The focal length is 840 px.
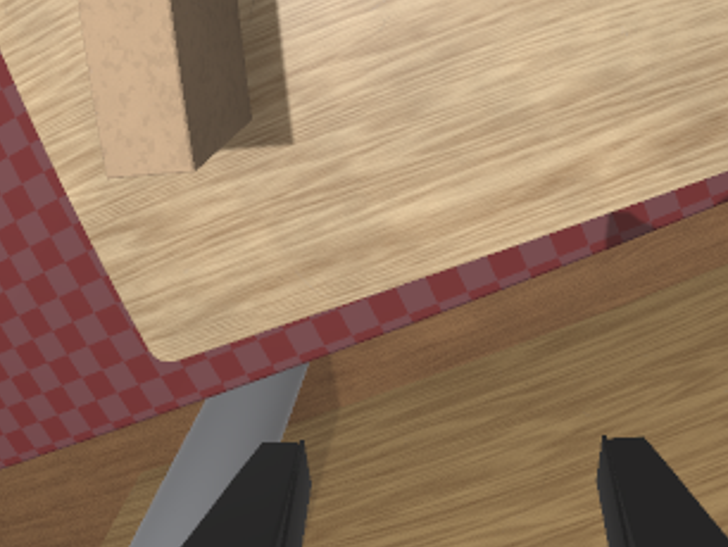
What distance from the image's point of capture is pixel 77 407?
16.53 inches

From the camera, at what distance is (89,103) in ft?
1.152

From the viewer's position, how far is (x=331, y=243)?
0.362 metres

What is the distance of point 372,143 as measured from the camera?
0.342m

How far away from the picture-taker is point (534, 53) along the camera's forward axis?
0.318m

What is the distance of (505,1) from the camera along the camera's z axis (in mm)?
311

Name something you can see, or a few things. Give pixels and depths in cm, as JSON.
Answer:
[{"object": "box", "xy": [162, 58], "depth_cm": 26.1}]

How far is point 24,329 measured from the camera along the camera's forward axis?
405 millimetres

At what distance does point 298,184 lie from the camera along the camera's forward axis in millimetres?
353
